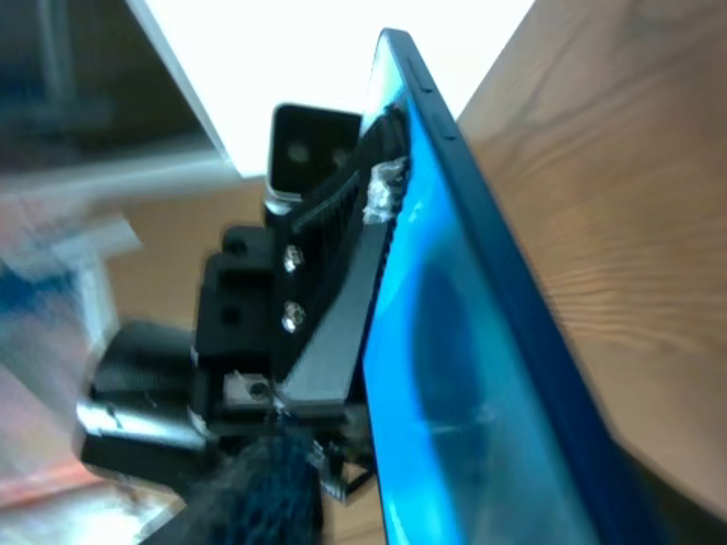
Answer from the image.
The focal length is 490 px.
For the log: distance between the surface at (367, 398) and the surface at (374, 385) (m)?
About 0.010 meters.

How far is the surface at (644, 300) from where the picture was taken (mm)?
About 397 millimeters.

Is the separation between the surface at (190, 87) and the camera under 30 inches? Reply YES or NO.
YES.

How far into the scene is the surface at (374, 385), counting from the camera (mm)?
About 146 millimeters.

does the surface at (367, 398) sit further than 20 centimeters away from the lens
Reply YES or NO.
NO.

